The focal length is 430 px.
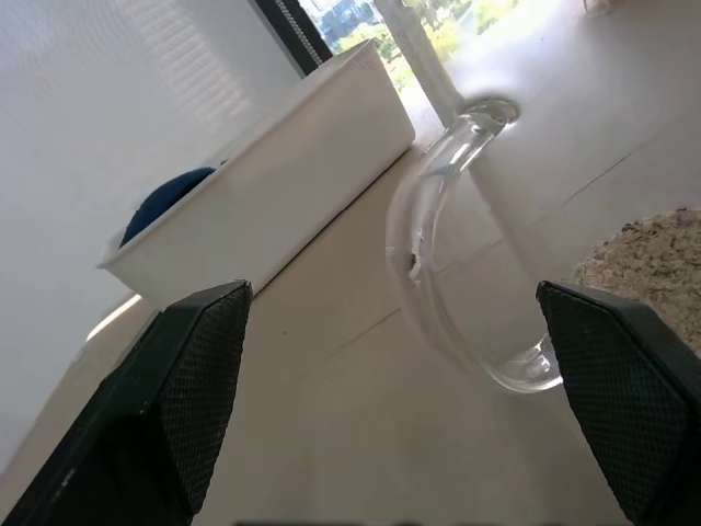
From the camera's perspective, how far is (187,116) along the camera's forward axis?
645 mm

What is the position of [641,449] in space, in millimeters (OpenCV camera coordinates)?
(43, 28, 66)

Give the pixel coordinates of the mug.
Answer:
(423, 226)

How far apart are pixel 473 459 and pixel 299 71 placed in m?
0.72

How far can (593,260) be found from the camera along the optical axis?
0.15m

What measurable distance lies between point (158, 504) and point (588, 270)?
0.14 metres

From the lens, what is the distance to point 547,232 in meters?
0.17

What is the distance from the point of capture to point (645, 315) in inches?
2.93

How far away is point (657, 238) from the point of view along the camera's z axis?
0.14 meters

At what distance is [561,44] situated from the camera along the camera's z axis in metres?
0.33

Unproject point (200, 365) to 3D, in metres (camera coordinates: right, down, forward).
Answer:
(-0.025, 0.016, 0.070)

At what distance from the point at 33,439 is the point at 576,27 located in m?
0.55

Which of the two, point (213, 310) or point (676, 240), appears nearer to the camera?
point (213, 310)

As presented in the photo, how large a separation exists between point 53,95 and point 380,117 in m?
0.55

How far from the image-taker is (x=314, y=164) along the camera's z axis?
11.84 inches

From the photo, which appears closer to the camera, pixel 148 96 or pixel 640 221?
pixel 640 221

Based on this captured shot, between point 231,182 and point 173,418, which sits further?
point 231,182

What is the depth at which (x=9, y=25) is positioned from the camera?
578mm
